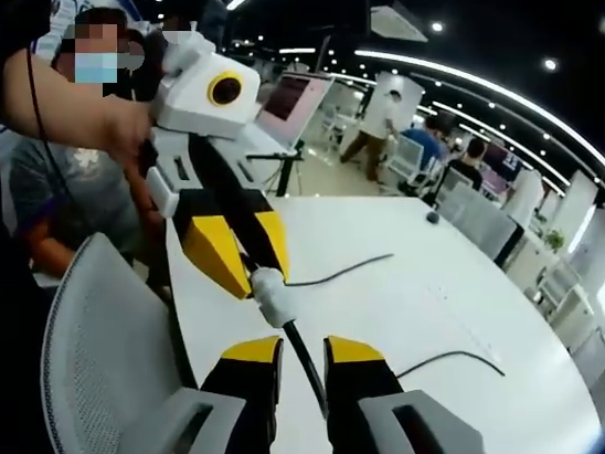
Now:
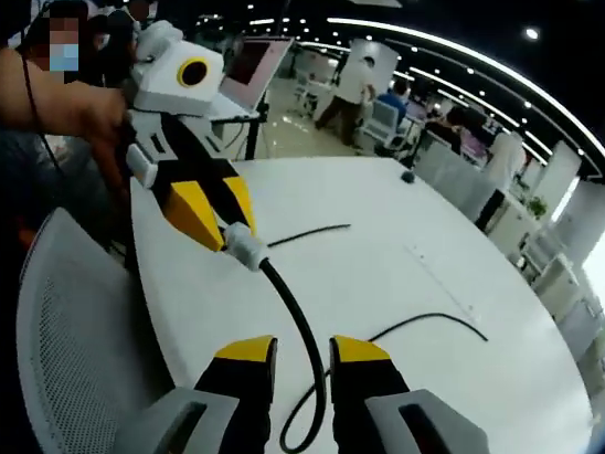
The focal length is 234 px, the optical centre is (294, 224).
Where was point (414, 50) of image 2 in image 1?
[438, 84]
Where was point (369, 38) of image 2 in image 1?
[395, 71]
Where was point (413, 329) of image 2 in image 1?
[436, 366]
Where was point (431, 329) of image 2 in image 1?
[452, 366]
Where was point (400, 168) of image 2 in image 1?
[424, 208]
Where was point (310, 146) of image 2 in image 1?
[335, 181]
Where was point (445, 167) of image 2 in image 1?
[466, 204]
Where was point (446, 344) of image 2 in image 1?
[464, 380]
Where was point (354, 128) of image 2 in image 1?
[378, 163]
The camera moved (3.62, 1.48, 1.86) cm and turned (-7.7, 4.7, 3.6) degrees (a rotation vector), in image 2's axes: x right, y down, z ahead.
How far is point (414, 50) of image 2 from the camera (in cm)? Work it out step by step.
Match in image 1: (438, 84)
Lens distortion: too large to triangulate
Depth ≈ 375.7 cm
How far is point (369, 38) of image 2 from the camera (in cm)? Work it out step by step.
Match in image 1: (395, 71)
Lens distortion: too large to triangulate
Depth ≈ 409.8 cm
